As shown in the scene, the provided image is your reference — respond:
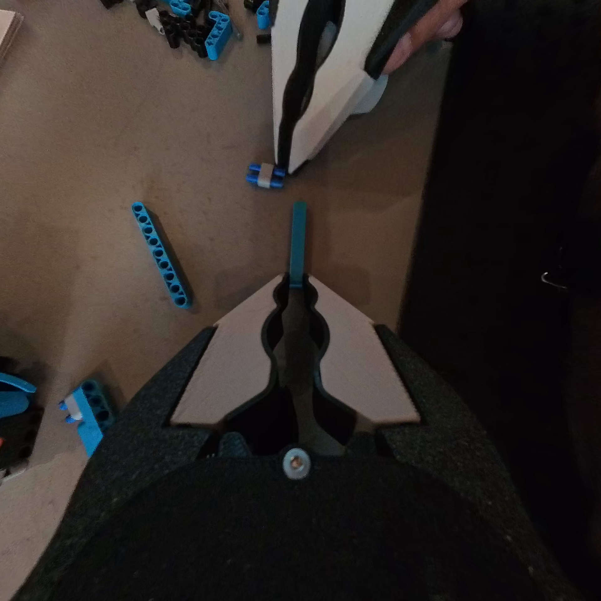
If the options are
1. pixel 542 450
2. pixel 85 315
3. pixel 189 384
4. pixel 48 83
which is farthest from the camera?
pixel 48 83

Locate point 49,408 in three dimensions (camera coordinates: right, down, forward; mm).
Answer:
(-136, 58, 137)

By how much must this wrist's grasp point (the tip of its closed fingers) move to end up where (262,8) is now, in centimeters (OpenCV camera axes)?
(-2.8, -19.9, 3.1)

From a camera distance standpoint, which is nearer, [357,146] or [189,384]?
[189,384]

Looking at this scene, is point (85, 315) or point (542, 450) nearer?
point (542, 450)

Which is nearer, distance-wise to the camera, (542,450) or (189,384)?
(189,384)

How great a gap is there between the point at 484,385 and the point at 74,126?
0.295 meters

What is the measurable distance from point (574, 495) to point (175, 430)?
182 mm

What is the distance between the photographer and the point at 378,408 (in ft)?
0.218

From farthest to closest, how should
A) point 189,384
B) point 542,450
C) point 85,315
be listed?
1. point 85,315
2. point 542,450
3. point 189,384

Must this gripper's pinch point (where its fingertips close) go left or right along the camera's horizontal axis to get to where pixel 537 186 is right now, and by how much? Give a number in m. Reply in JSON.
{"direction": "right", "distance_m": 0.142}

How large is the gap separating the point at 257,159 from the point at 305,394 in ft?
0.508

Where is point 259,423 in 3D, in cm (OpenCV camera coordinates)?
(-1.1, 3.5, 7.1)

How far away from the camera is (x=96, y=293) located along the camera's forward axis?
14.9 centimetres

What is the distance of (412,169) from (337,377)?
0.165 metres

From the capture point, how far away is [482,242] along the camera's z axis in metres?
0.145

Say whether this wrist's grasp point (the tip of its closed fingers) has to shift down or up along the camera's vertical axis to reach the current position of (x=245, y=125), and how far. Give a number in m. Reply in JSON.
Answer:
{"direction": "up", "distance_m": 0.107}

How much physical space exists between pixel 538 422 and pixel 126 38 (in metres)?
0.355

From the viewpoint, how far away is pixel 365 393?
2.76 inches

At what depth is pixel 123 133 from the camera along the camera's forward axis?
0.169 meters

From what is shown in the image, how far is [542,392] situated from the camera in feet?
0.423

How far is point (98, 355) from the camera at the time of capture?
14.3 cm

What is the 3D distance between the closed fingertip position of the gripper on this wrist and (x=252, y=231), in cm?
4.3

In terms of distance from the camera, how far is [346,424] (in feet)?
0.228

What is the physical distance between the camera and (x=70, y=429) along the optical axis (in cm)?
13.5

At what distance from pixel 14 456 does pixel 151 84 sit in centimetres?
23.7

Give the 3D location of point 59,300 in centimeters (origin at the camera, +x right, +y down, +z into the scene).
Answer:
(-14.1, 0.0, 14.7)
